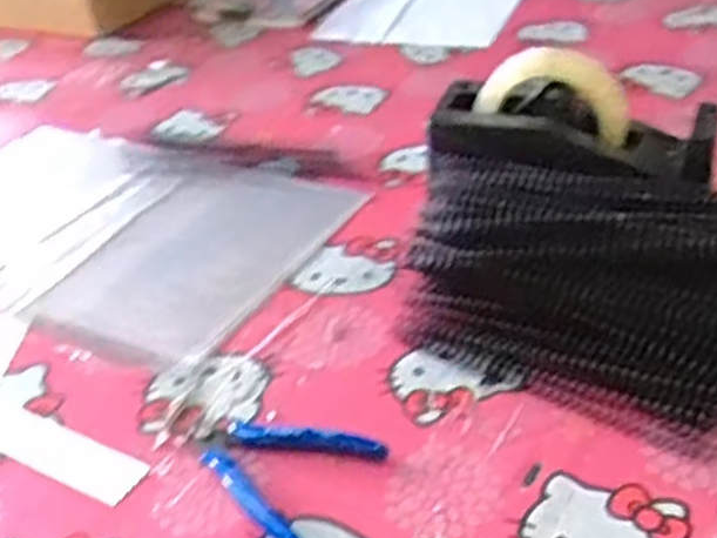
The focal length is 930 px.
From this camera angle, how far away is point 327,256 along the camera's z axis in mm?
708

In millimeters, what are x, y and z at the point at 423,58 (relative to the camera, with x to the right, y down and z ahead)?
(71, -232, 1035)

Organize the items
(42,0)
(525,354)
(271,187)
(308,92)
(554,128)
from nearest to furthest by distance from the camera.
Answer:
(525,354) → (554,128) → (271,187) → (308,92) → (42,0)

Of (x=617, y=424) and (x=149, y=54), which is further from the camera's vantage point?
(x=149, y=54)

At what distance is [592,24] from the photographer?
1.050m

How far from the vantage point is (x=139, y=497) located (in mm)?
520

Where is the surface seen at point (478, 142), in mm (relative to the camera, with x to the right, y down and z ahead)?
(84, -89, 659)

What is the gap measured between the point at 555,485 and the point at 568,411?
5.5cm

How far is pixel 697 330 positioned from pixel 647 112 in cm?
39.3

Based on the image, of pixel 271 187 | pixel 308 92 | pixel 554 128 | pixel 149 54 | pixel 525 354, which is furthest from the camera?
pixel 149 54

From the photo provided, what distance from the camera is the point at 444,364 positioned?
592mm

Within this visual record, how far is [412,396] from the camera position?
572 millimetres

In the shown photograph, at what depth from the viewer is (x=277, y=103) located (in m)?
0.943

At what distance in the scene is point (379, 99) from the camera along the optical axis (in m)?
0.944

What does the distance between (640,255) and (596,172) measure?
0.080 metres

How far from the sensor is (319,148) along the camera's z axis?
0.866 m

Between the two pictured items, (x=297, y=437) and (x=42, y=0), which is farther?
(x=42, y=0)

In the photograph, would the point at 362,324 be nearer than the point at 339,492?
No

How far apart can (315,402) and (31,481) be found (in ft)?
0.575

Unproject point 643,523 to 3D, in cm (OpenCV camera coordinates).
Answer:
(14.8, 13.2, 48.3)

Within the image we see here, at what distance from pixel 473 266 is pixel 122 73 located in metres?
0.621

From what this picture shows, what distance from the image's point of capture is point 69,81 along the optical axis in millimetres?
1072

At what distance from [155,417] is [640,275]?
30.8cm
